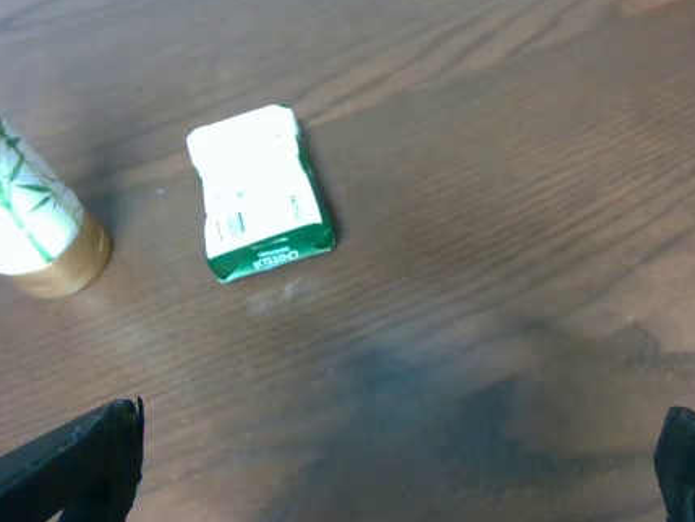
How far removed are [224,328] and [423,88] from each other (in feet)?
0.590

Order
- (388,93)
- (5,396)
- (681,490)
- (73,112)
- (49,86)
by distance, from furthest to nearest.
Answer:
(49,86) → (73,112) → (388,93) → (5,396) → (681,490)

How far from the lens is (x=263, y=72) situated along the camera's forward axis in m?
0.349

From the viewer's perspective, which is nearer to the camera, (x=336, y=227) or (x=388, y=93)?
(x=336, y=227)

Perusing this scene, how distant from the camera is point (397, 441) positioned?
0.653 ft

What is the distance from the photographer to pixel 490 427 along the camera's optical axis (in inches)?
7.66

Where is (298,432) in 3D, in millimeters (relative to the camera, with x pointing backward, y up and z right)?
(-210, -67, -19)

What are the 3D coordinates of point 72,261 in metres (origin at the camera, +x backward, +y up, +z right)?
(-0.259, 0.000, -0.128)

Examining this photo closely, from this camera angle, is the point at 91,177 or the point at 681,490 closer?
the point at 681,490

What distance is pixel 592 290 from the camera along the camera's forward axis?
217mm

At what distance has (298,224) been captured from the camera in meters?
0.236

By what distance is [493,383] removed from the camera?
0.204 meters

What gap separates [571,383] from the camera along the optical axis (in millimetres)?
197

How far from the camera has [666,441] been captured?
0.290 feet

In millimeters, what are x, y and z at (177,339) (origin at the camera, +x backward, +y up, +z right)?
(-245, -35, -76)

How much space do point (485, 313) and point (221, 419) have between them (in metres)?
0.117

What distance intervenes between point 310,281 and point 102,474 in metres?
0.163

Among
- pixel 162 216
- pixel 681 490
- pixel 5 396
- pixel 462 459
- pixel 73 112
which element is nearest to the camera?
pixel 681 490

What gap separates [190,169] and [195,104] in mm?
59

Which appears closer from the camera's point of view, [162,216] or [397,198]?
[397,198]

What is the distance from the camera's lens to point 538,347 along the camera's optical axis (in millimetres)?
207

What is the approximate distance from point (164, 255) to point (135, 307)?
0.030 m

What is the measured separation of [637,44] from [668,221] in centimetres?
13.4
